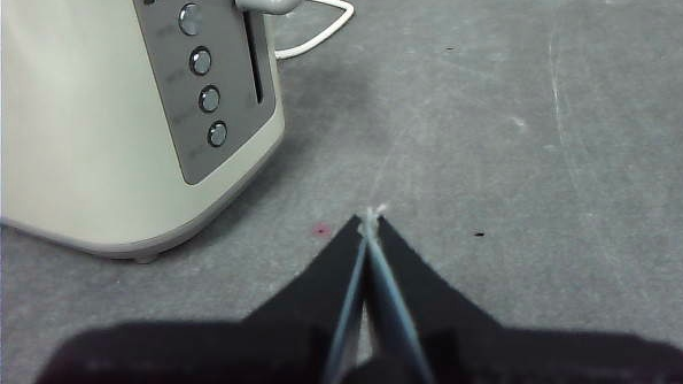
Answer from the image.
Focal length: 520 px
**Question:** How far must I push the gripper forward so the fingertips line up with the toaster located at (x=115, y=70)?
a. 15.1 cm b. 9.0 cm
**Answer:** b.

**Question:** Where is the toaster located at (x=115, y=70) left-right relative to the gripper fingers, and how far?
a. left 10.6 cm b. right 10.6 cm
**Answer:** a.

